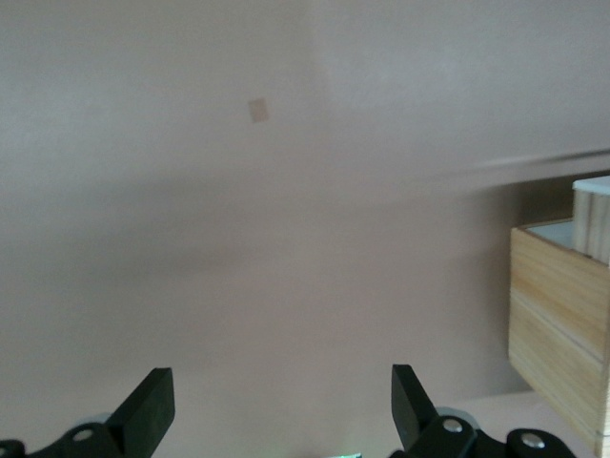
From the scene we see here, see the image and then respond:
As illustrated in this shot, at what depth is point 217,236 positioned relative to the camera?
1.850 feet

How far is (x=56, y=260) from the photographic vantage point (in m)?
0.563

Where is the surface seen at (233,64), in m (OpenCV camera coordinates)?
(-0.100, -0.227, 0.494)

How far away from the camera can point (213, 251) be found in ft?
1.873

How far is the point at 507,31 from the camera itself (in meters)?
0.497

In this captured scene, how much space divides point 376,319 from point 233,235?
27.4 cm

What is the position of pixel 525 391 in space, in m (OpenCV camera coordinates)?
(0.405, 0.295, 0.680)

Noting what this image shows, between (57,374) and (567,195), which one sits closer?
(567,195)

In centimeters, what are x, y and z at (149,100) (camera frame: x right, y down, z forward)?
(-21.7, -18.1, 50.2)

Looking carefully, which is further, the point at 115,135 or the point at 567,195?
the point at 567,195

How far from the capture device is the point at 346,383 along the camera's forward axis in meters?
0.656

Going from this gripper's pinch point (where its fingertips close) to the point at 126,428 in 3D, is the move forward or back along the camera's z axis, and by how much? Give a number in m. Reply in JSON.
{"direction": "back", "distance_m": 0.051}

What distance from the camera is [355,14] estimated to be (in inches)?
19.03

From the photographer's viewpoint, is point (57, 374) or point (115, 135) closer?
point (115, 135)

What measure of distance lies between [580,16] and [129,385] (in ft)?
2.913

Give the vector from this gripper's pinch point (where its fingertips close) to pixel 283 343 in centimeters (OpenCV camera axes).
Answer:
(-3.1, 12.5, 46.2)

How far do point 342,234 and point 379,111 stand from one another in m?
0.188

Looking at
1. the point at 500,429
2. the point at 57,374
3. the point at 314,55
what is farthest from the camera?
the point at 500,429

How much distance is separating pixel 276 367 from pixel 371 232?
0.941 ft

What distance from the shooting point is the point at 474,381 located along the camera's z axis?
0.668 meters

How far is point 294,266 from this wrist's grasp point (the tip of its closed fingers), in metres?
0.421

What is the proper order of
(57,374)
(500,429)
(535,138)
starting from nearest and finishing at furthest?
(535,138), (57,374), (500,429)

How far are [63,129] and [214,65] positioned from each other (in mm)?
230

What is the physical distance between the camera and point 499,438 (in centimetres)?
71.0

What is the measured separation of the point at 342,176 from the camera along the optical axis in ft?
1.793

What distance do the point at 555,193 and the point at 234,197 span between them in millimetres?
493

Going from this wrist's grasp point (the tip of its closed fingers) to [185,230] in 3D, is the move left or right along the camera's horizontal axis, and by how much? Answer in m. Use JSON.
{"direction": "left", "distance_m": 0.175}
